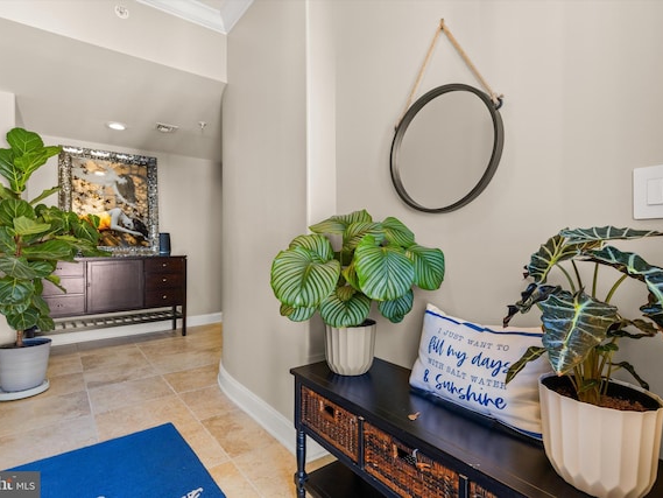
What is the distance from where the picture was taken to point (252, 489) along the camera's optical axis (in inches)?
63.8

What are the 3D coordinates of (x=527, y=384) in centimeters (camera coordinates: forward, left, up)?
(101, -55, -38)

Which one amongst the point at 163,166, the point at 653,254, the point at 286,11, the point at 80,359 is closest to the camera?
the point at 653,254

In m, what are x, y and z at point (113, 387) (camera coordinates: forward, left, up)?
(2.74, 1.65, -1.05)

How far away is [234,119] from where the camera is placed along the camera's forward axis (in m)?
2.61

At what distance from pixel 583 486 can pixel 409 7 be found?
173 cm

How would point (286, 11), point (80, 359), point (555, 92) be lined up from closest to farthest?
point (555, 92) → point (286, 11) → point (80, 359)

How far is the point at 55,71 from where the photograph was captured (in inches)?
97.5

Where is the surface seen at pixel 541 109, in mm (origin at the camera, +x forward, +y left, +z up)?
(1141, -663, 442)

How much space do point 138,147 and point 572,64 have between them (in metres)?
4.43

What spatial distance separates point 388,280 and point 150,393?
2340 mm

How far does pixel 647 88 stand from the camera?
93 centimetres

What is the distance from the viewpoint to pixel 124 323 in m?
3.90

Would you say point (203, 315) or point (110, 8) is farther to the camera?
point (203, 315)

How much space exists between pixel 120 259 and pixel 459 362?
3.72m

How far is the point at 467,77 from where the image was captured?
4.44 feet

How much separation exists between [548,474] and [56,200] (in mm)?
4663

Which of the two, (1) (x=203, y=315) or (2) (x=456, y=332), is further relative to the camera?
(1) (x=203, y=315)

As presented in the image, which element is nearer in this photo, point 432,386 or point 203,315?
point 432,386

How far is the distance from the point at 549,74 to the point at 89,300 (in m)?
4.10

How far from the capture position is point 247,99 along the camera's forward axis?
242 cm

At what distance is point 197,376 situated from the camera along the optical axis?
2994 millimetres

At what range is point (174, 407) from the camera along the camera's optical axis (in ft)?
7.91
